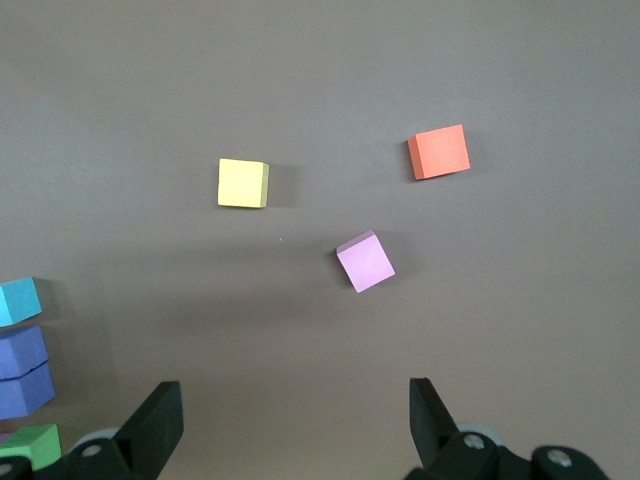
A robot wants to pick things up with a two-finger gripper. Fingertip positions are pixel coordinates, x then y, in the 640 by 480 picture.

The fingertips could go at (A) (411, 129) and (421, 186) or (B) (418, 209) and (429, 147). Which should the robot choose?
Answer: A

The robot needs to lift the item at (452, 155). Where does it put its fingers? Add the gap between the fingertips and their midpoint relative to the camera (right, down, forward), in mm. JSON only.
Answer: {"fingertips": [[429, 126], [445, 180]], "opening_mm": 78, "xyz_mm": [160, -122, 535]}

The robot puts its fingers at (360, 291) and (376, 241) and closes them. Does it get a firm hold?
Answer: No

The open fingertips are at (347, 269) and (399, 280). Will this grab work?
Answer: No

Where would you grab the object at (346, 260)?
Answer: [[340, 272], [389, 246]]

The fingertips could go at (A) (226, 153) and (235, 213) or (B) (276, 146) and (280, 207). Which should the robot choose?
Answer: A

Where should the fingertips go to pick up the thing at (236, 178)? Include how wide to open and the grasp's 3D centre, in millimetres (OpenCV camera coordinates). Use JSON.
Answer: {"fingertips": [[242, 209], [247, 157]], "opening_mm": 74, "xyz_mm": [-110, -82, 552]}

